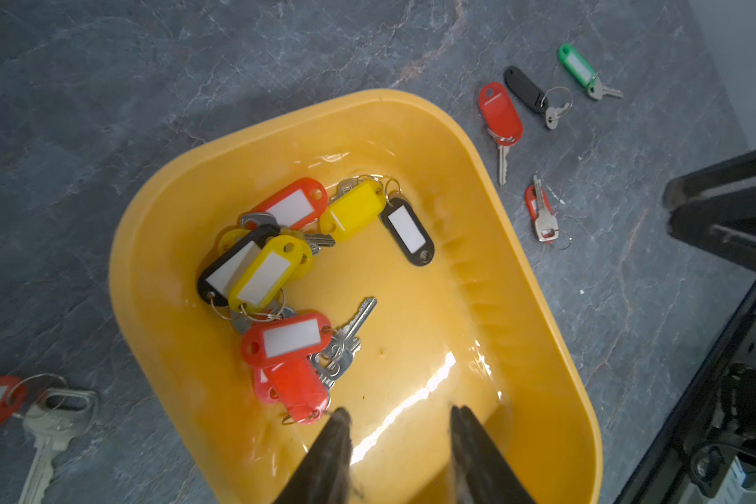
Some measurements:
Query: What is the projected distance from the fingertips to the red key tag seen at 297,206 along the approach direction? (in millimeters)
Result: 98 mm.
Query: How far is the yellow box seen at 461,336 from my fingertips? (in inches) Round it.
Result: 5 in.
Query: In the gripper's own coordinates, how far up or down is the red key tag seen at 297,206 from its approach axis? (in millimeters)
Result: Up 38 mm.
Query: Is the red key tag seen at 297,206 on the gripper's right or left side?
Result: Left.
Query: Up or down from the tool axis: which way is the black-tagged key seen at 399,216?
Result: Up.
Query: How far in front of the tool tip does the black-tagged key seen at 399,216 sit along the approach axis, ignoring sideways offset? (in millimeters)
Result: 122 mm.
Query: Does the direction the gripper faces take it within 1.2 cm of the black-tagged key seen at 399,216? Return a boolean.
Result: False
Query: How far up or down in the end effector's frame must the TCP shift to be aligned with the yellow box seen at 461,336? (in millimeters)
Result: Down 55 mm.
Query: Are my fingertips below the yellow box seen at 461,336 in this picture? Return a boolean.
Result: True.
